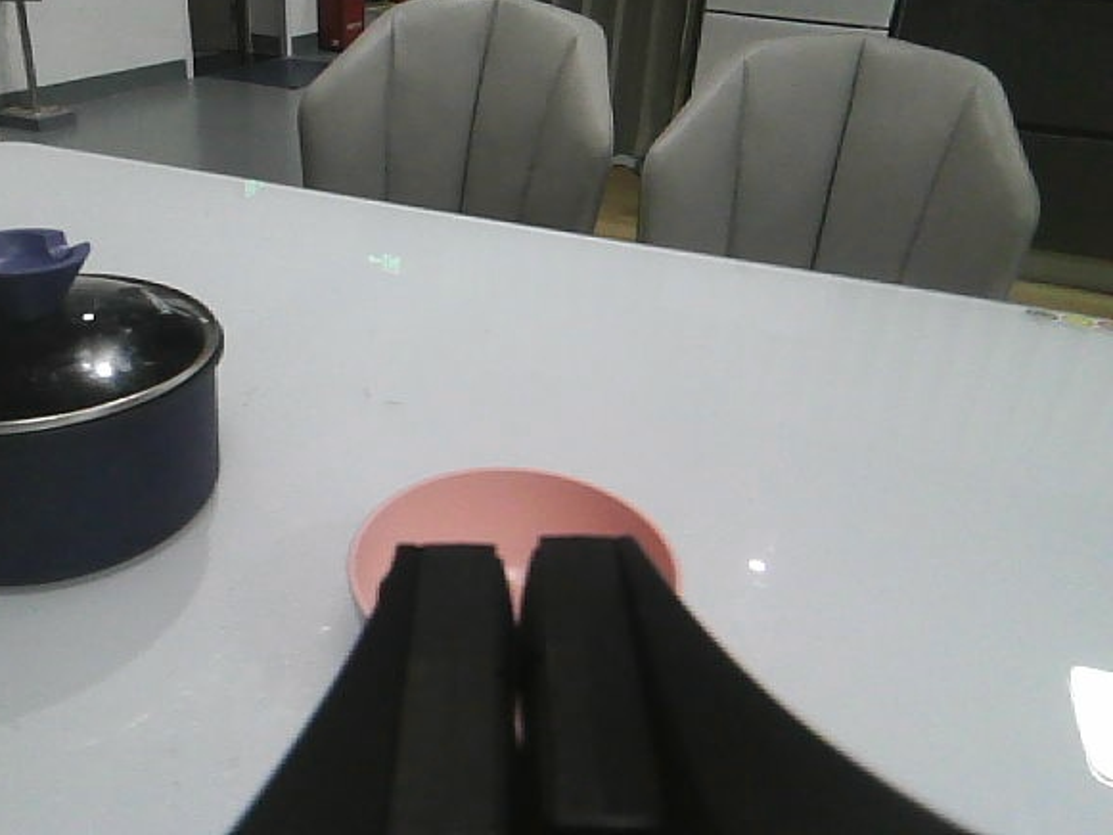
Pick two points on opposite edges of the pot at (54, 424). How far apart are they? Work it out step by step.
Actual span ≈ 16.5 cm
Edge pixels: (54, 230), (54, 579)
Apparent span = 579 − 230 = 349 px
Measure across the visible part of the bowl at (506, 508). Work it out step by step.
Actual span ≈ 13.4 cm
Edge pixels: (351, 545), (656, 530)
Apparent span = √((656 − 351)² + (545 − 530)²) = 305 px
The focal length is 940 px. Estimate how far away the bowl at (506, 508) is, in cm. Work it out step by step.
Distance from the camera = focal length × actual span / apparent span = 940 × 13.4 / 305 = 41.3 cm
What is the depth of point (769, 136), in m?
1.17
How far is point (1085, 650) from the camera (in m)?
0.44
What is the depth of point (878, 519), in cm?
52.4
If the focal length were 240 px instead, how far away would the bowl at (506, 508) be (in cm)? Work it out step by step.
Distance from the camera = focal length × actual span / apparent span = 240 × 13.4 / 305 = 10.5 cm
